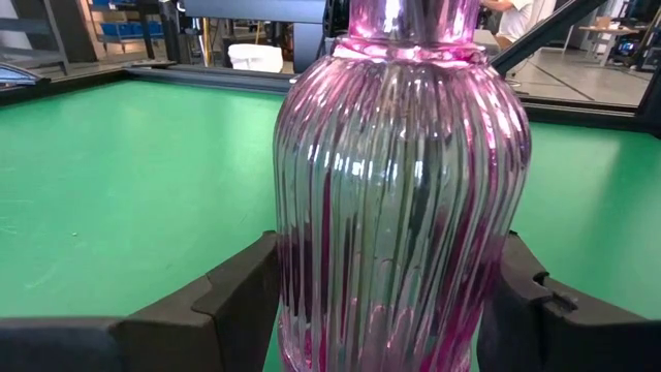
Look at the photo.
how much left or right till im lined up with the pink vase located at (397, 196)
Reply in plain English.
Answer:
0.3 centimetres to the right to line up with the pink vase located at (397, 196).
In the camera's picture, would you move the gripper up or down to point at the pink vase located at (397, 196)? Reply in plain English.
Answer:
Needs to go up.
